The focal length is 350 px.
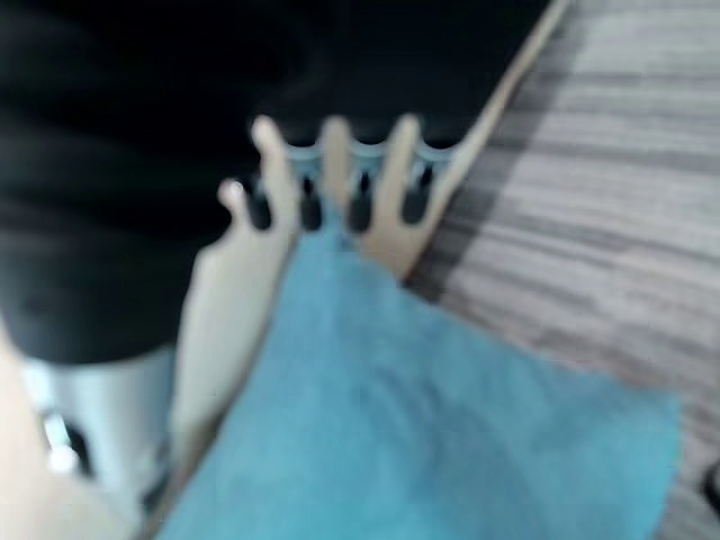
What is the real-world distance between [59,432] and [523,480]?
27.1 cm

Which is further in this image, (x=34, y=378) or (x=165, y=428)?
(x=165, y=428)

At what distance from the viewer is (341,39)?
63 mm

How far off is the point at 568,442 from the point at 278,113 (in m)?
0.300

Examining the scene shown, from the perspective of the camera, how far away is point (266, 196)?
0.122 m

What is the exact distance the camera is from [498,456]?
9.89 inches

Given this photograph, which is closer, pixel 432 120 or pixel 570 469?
pixel 432 120

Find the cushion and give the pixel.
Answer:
(428, 416)

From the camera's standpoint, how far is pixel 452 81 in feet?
0.242

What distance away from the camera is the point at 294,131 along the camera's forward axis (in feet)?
0.336

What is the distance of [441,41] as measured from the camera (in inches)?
2.54

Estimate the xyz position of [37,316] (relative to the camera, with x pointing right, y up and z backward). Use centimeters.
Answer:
(-6.8, -0.7, -7.9)

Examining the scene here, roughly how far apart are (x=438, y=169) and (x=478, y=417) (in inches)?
8.47

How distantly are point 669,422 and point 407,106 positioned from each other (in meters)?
0.374

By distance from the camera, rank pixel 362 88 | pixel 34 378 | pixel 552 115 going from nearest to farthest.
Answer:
pixel 362 88
pixel 34 378
pixel 552 115

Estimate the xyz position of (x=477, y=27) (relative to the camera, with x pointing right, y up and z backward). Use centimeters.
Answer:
(2.4, 4.6, -6.3)

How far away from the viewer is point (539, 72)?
2.005 ft

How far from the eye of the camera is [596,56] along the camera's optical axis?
563mm
